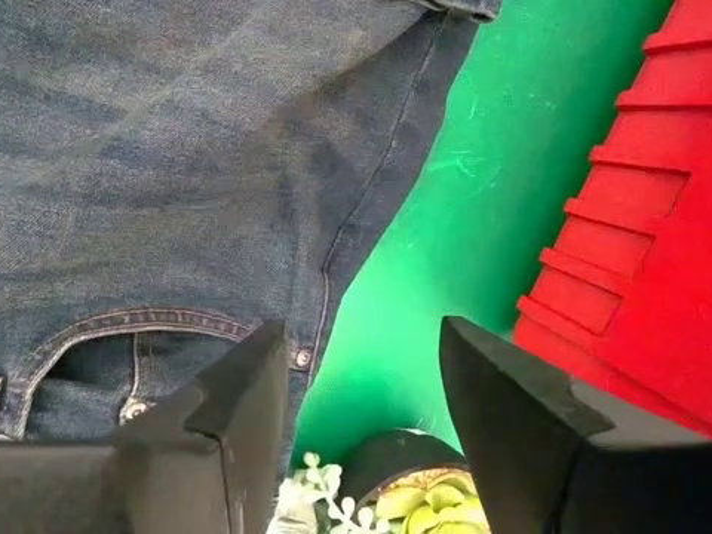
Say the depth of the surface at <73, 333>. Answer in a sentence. Seen from the camera, the surface at <73, 333> lies at a depth of 17.1 cm.
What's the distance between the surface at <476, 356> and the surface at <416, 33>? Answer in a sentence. distance from the surface at <476, 356> to the surface at <416, 33> is roughly 16.5 cm
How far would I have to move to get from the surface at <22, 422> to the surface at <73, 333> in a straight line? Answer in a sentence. The estimated distance from the surface at <73, 333> to the surface at <22, 422> is 4.1 cm.
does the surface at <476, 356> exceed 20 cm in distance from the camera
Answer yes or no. no
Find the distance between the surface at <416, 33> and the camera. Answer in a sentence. The depth of the surface at <416, 33> is 20.5 cm.
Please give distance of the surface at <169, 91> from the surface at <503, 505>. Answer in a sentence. Measured point to point, the surface at <169, 91> and the surface at <503, 505> are 15.5 cm apart.
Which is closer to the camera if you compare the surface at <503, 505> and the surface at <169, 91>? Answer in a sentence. Comparing the surface at <503, 505> and the surface at <169, 91>, the smaller distance from the camera belongs to the surface at <503, 505>.
